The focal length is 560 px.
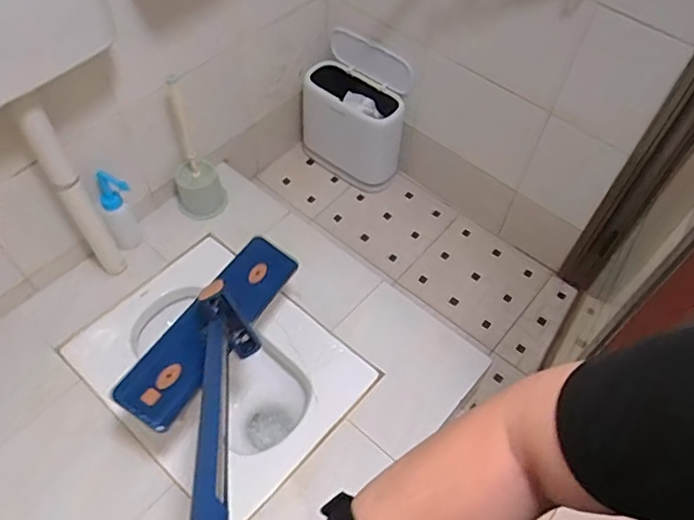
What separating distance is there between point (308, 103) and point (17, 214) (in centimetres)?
80.1

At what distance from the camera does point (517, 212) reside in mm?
1492

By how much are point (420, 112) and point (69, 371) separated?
1040 mm

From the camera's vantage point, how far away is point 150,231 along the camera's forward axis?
134.9 cm

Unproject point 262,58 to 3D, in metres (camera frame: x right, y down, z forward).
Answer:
(-0.221, -0.525, 1.471)

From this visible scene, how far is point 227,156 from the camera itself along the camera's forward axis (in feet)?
5.252

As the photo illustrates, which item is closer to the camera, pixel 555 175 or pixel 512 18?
pixel 512 18

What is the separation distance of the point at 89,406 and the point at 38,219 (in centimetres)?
39.0

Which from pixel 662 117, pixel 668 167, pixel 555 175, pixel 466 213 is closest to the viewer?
pixel 662 117

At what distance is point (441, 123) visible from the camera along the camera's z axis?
1472mm

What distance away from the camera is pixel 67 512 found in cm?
100.2

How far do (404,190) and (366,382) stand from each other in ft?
2.282

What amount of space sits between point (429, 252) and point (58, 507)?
3.360ft

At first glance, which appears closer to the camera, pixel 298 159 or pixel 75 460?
pixel 75 460

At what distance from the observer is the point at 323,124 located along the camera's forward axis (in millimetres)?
1604

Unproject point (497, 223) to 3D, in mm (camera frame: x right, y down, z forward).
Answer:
(413, -100, 1545)

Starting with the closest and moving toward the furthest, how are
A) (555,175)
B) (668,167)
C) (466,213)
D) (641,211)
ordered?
(668,167) → (641,211) → (555,175) → (466,213)

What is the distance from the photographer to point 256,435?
124.9 cm

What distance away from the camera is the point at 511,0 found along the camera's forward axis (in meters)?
1.166

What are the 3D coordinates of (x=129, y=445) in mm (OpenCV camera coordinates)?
(-412, 351, 1067)

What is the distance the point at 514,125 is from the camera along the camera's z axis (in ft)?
4.315

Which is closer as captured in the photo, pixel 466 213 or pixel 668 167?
pixel 668 167

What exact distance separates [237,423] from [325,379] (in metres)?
0.245
